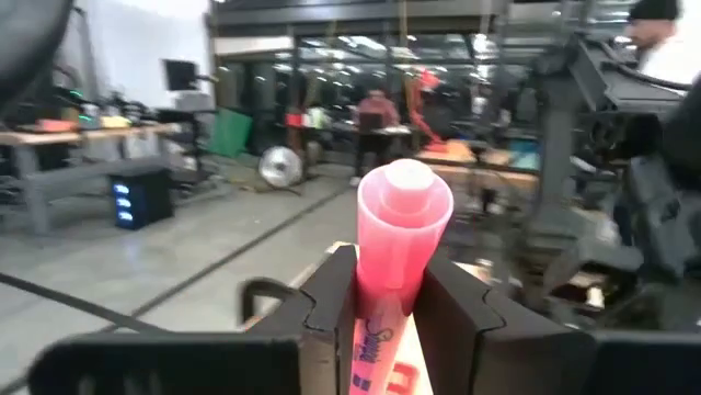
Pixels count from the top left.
> Kindly provide the distance between the spot at pixel 447,48 and the spot at pixel 67,270. Report lengths in m. Return JSON.
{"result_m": 4.07}
> How far off is the spot at pixel 67,270 from whoever took this picture? Report lengths in m. Return JSON.
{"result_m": 2.34}
> What's the straight distance from the spot at pixel 623,117 over to the spot at pixel 342,226? Report lengths in m. Return JSON.
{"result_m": 3.10}
> Calculate the distance from the spot at pixel 438,31 to the spot at pixel 73,285. Report lengths in m. Return JSON.
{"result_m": 4.10}
> Does the gap between the lens and the spot at pixel 73,285 exceed 4 m? Return JSON.
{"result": false}
> For the spot at pixel 447,48 and the spot at pixel 623,117, whose distance to the camera is larger? Return JSON.
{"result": "spot at pixel 447,48"}
> Which one is closer to the lens, the spot at pixel 342,226 or the spot at pixel 34,268, in this image? Return JSON.
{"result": "spot at pixel 34,268"}
> Depth reading at the spot at pixel 438,31? Report lengths in m. Return JSON.
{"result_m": 4.03}
